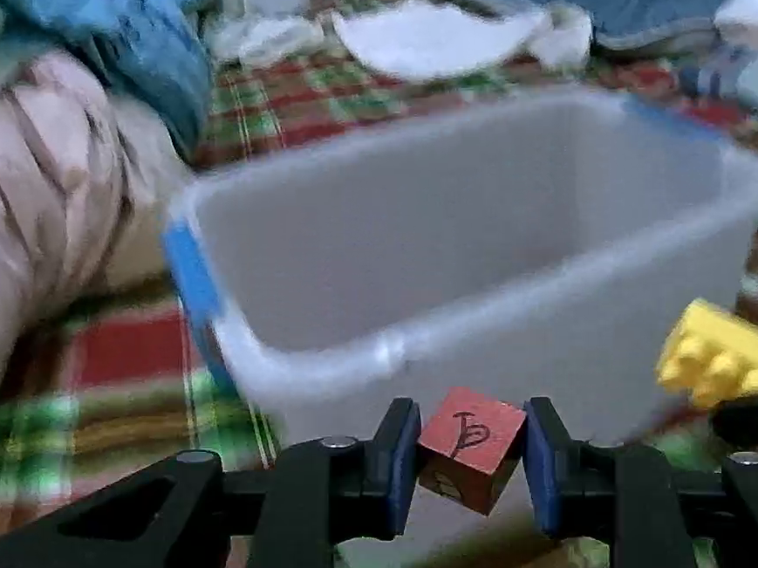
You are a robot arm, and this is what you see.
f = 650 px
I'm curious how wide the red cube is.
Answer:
0.021 m
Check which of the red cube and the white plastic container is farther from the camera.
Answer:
the white plastic container
